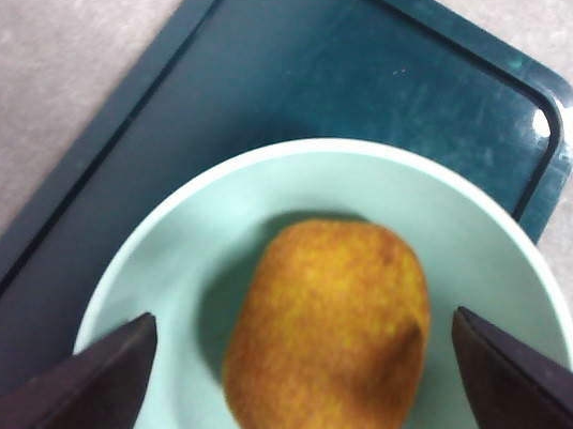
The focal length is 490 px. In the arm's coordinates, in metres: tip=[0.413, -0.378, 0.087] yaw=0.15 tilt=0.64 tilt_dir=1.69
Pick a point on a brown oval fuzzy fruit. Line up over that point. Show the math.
Brown oval fuzzy fruit: pixel (328, 338)
Where the gripper would land: (310, 324)
Gap right in the image ≈ 0.004 m
Gap up in the image ≈ -0.004 m
Image right, in the arm's axes = (cos(yaw), sin(yaw)) = (cos(0.15), sin(0.15)) = (0.989, 0.149)
Image up, in the arm's axes = (-sin(yaw), cos(yaw)) = (-0.149, 0.989)
Move = gap right × image right + gap up × image up = 0.004 × (0.989, 0.149) + (-0.004) × (-0.149, 0.989) = (0.005, -0.003) m
New position = tip + move = (0.413, -0.378) + (0.005, -0.003) = (0.418, -0.381) m
Distance to move = √(0.005² + (-0.003)²) = 0.006 m
Lined up to begin with (within 0.02 m)? 0.006 < 0.02, so yes
